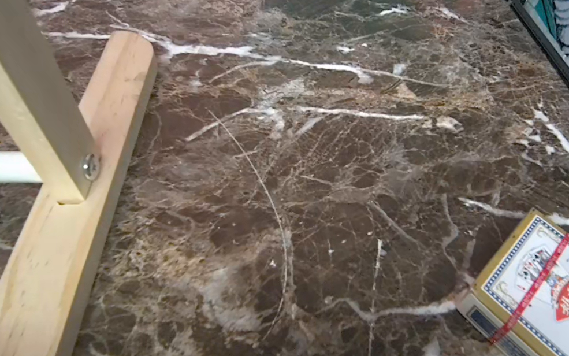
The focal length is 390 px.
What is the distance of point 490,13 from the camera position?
12.02 inches

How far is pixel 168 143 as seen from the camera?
21.7 cm

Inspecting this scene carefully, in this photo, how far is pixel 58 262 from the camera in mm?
165

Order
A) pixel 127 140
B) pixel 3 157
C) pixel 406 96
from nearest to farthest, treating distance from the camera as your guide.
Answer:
pixel 3 157 < pixel 127 140 < pixel 406 96

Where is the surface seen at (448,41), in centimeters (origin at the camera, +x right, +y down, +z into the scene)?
(12.4, -9.6, 27.7)

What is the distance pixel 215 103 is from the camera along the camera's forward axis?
23.6 centimetres

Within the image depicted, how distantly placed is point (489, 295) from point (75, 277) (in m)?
0.163

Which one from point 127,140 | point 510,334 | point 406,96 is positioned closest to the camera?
point 510,334

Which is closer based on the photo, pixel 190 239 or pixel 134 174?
pixel 190 239

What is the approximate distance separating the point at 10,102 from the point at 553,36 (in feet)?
1.487

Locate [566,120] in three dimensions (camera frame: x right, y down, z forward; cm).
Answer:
(18.4, -3.5, 23.1)

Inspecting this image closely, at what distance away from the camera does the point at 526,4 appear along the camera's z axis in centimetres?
39.3

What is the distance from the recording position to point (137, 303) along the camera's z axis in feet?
0.546

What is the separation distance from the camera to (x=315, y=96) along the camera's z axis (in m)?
0.238

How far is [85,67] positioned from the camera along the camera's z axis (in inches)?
9.84

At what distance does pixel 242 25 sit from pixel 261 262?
0.572 feet

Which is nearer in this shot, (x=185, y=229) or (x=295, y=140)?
(x=185, y=229)

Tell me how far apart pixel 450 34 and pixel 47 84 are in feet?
0.852

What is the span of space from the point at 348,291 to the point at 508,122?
0.151m

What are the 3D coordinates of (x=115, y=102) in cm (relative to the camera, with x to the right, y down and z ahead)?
(-8.7, -3.7, 21.6)

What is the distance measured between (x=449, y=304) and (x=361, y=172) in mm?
74

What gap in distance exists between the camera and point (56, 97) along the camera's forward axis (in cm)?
15.5

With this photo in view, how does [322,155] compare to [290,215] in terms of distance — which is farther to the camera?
[322,155]
